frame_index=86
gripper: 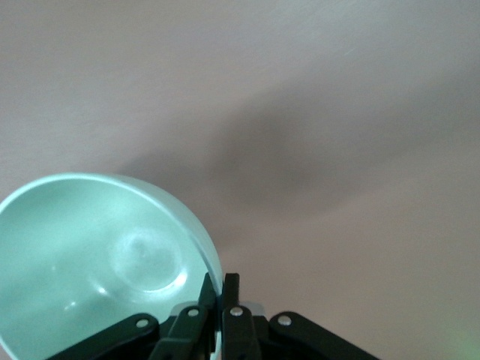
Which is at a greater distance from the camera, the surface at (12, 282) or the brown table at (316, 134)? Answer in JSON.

{"result": "brown table at (316, 134)"}

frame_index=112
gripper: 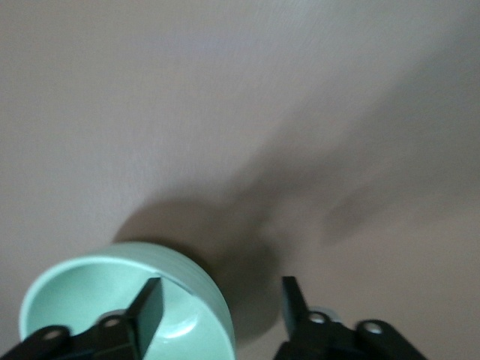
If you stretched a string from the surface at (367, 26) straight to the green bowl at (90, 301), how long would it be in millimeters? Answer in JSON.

{"result_mm": 237}

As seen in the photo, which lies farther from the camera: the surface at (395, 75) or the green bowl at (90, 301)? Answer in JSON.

{"result": "green bowl at (90, 301)"}

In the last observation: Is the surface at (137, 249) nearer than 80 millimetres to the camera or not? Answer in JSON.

{"result": false}

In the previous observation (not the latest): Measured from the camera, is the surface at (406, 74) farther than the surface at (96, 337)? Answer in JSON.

{"result": true}

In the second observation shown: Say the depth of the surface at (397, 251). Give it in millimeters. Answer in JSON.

{"result_mm": 190}

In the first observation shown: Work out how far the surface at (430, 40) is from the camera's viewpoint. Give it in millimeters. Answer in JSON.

{"result_mm": 251}

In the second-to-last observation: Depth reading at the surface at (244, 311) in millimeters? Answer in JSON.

{"result_mm": 117}

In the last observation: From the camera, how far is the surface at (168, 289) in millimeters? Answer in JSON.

{"result_mm": 202}

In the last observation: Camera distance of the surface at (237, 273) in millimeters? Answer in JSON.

{"result_mm": 208}

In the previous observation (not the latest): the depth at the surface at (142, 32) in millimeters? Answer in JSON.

{"result_mm": 261}

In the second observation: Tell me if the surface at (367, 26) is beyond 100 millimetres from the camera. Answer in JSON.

{"result": true}

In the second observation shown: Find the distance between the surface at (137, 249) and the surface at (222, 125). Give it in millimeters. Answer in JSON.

{"result_mm": 91}

